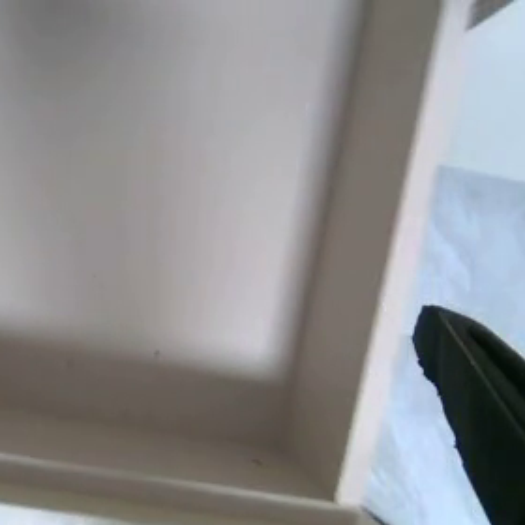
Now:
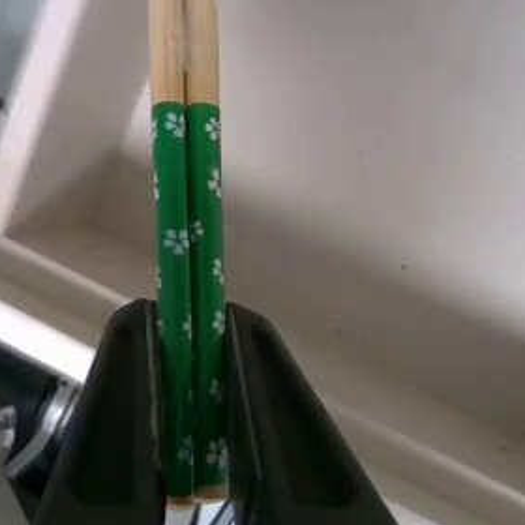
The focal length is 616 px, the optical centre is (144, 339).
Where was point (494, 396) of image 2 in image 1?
[250, 423]
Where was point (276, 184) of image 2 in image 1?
[49, 315]
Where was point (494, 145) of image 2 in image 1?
[191, 250]
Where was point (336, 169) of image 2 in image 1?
[89, 293]
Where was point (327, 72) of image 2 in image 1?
[61, 226]
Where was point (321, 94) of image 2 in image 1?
[62, 242]
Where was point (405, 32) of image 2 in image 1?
[107, 188]
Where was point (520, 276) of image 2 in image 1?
[238, 334]
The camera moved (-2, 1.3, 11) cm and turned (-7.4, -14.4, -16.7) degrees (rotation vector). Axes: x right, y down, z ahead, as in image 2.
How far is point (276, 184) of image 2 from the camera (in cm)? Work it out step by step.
In image 1: (49, 315)
Lens distortion: small
Corrected for the turn = (49, 315) rotated by (7.4, 14.4, 16.7) degrees = (225, 231)
Disparity in x = 225 - 276 = -51 px
Pixels from centre = 225 - 144 = 81 px
Depth = (focal length * move right - pixels from centre * move ahead) / disparity = (616 * (-2) - 81 * 11) / (-51) = (-1232 - 891) / (-51) = -2123 / (-51) = 41.6 cm
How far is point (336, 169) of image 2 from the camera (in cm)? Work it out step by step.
In image 1: (89, 293)
Lens distortion: small
Corrected for the turn = (89, 293) rotated by (7.4, 14.4, 16.7) degrees = (271, 220)
Disparity in x = 271 - 336 = -65 px
Pixels from centre = 271 - 144 = 127 px
Depth = (focal length * move right - pixels from centre * move ahead) / disparity = (616 * (-2) - 127 * 11) / (-65) = (-1232 - 1397) / (-65) = -2629 / (-65) = 40.4 cm
